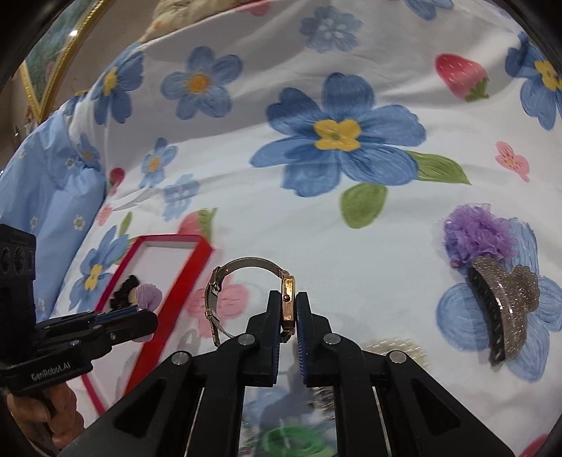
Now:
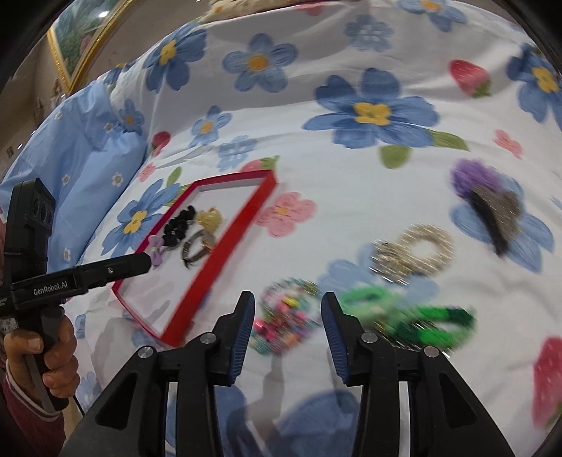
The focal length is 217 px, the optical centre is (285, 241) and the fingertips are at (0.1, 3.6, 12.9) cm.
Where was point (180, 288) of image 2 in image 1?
[127, 367]
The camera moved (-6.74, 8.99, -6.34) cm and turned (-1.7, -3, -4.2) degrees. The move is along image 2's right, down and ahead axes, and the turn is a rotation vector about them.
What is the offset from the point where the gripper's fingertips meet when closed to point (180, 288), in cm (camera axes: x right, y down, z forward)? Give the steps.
Same point in image 1: (127, 367)
Lens distortion: too large to triangulate
Depth by eye ≈ 26.4 cm
Right of the camera ≈ -14.3 cm
Down from the camera ≈ 6.3 cm
From the fingertips = (right, down, depth) - fingertips = (-14.3, 6.3, 26.4) - (0.1, 3.6, 12.9) = (-14.4, 2.7, 13.5) cm
Would the fingertips close on that exact spot? no
